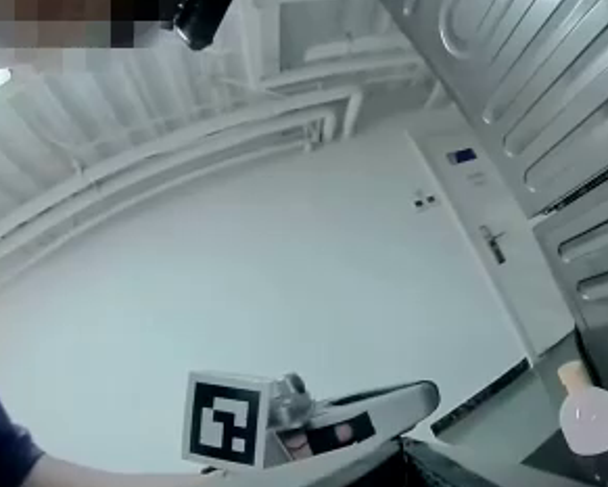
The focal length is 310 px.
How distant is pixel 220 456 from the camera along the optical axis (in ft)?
0.644

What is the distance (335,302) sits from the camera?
1996mm

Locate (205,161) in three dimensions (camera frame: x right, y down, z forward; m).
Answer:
(-0.673, -0.548, 2.216)

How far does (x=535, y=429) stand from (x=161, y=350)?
2.642 m

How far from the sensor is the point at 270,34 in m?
1.600

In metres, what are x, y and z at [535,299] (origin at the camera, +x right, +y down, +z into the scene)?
(1.745, 0.411, 1.939)

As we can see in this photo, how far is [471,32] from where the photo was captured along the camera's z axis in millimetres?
581

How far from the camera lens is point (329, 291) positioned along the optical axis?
6.627ft

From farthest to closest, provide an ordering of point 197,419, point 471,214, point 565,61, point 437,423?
point 471,214 → point 437,423 → point 565,61 → point 197,419

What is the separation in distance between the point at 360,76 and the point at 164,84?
1.262 meters

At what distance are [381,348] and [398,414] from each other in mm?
1810

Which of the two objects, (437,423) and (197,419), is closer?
(197,419)

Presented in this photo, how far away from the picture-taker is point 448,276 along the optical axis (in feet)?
6.653

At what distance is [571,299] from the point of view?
527 millimetres

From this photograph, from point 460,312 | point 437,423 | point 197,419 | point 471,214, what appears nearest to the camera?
point 197,419

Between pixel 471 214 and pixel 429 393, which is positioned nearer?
pixel 429 393

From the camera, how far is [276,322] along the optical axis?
6.447 feet

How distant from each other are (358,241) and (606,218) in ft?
5.728

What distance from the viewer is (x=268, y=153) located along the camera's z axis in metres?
2.311

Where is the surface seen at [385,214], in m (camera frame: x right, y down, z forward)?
(0.567, -0.216, 2.205)

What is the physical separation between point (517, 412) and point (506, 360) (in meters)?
0.404

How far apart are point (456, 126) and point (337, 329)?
202.3 cm

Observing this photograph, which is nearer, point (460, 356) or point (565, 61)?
point (565, 61)
